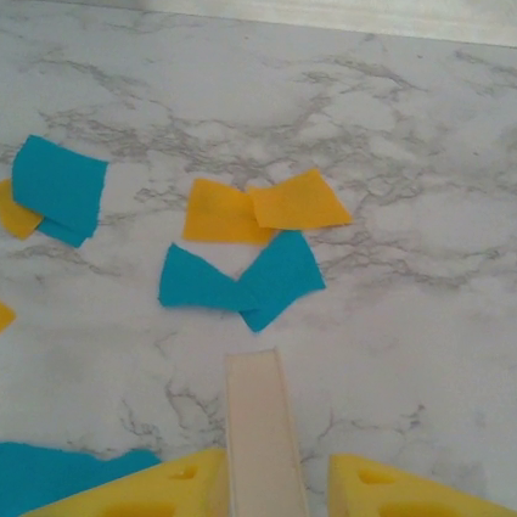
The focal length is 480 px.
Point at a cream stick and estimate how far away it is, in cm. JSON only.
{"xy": [256, 395], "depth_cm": 9.9}
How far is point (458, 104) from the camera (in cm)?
40.8
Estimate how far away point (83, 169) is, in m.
0.322
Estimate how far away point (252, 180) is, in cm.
34.0
